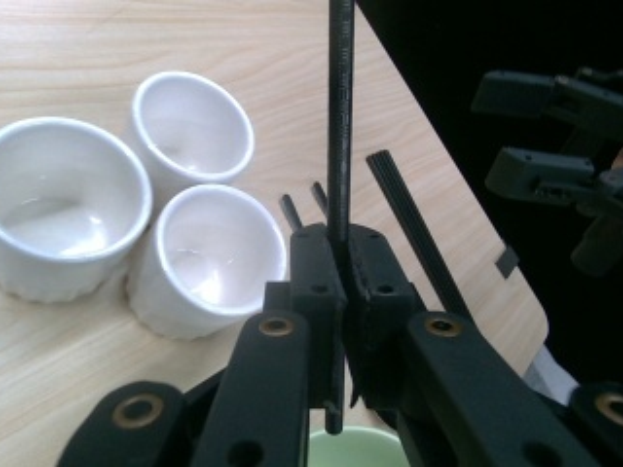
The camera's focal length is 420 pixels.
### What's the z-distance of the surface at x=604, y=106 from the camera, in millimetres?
Looks like 236 mm.

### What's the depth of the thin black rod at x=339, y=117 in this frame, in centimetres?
It's about 9.6 cm away.

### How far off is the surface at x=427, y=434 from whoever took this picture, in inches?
Around 2.8 in.

